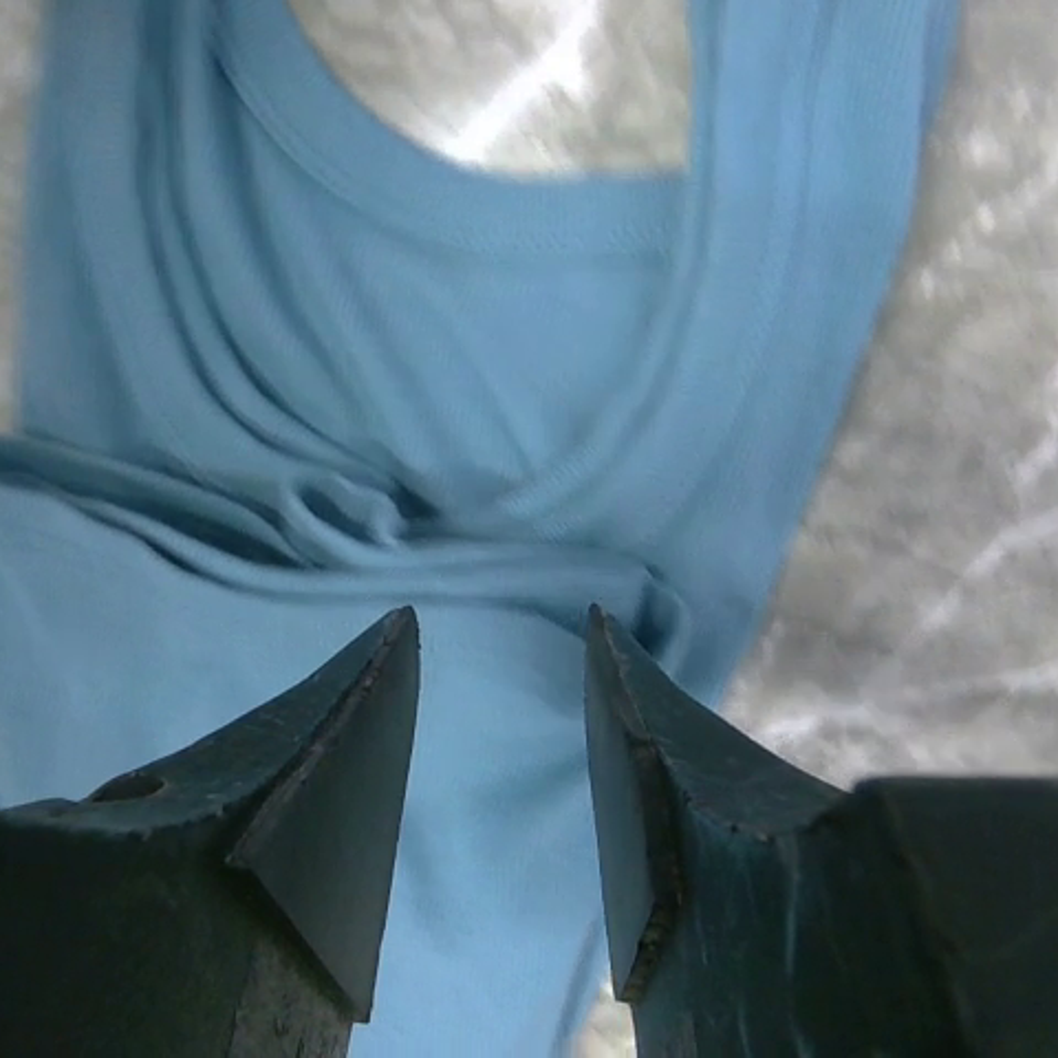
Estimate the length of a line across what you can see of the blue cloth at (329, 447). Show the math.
True size ~ 19.3 cm
Edges: (18, 370), (780, 559)
Size in the image = sqrt((780 - 18)**2 + (559 - 370)**2) = 785 px
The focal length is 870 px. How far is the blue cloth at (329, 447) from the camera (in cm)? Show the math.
Depth = focal length * true size / size in the image = 870 * 19.3 / 785 = 21.4 cm
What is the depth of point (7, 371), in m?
0.222
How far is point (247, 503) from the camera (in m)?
0.210
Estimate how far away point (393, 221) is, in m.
0.197
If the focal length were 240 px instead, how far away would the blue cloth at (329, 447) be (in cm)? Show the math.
Depth = focal length * true size / size in the image = 240 * 19.3 / 785 = 5.9 cm
